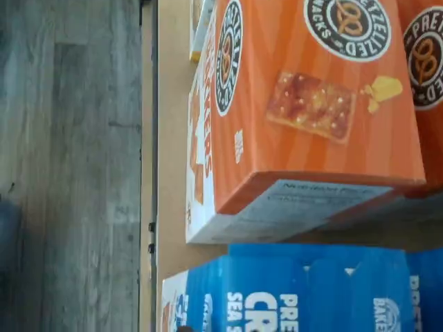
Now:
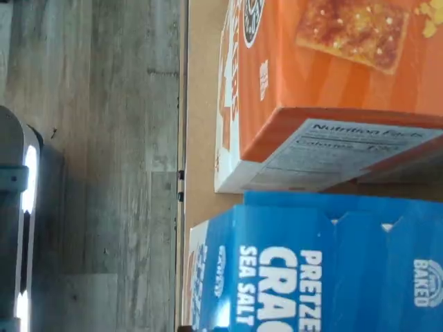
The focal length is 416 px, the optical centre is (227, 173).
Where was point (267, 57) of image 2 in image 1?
[241, 128]
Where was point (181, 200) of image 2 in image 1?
[152, 252]
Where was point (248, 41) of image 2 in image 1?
[221, 110]
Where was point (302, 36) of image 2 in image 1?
[271, 112]
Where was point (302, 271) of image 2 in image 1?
[281, 312]
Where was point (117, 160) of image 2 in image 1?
[77, 213]
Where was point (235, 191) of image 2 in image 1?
[207, 242]
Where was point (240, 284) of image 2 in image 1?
[228, 327]
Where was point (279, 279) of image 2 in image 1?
[263, 321]
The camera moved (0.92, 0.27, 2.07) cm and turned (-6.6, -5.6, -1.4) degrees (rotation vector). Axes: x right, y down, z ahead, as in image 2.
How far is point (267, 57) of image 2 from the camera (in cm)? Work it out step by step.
Same point in image 1: (241, 128)
Lens distortion: small
With the camera's turn undone = (241, 128) rotated by (6.6, 5.6, 1.4) degrees = (284, 79)
Parallax in y = 79 - 57 = 22 px
Pixels from centre = 79 - 173 = -94 px
Depth = (focal length · move down - pixels from centre · move ahead) / parallax = (416 · 0.27 - (-94) · 2.07) / 22 = (112.32 - (-194.58)) / 22 = 306.9 / 22 = 13.9 cm
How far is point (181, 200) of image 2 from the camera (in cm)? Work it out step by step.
Same point in image 1: (152, 252)
Lens distortion: small
With the camera's turn undone = (152, 252) rotated by (6.6, 5.6, 1.4) degrees = (193, 201)
Parallax in x = 193 - 181 = 12 px
Pixels from centre = 193 - 227 = -34 px
Depth = (focal length · move right - pixels from centre · move ahead) / parallax = (416 · 0.92 - (-34) · 2.07) / 12 = (382.72 - (-70.38)) / 12 = 453.1 / 12 = 37.8 cm
